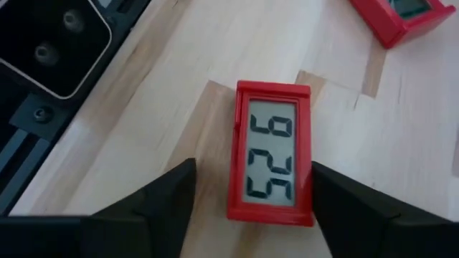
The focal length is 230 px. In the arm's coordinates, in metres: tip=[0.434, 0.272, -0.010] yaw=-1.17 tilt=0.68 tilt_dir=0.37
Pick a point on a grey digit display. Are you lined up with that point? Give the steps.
Grey digit display: at (270, 144)
Going straight down, the gripper lands at: (252, 169)
Error right in the picture ≈ 0.007 m
Error up in the picture ≈ 0.009 m
Picture right, in the arm's axes = (cos(yaw), sin(yaw)) = (cos(-1.17), sin(-1.17)) = (0.390, -0.921)
Picture up, in the arm's axes = (-sin(yaw), cos(yaw)) = (0.921, 0.390)
Move = error right * picture right + error up * picture up = 0.007 * (0.390, -0.921) + 0.009 * (0.921, 0.390) = (0.011, -0.003) m
Goal = tip + move = (0.434, 0.272) + (0.011, -0.003) = (0.445, 0.269) m
Length of the move = sqrt(0.011^2 + (-0.003)^2) = 0.011 m
Lined up (within 0.02 m)? 0.011 < 0.02, so yes
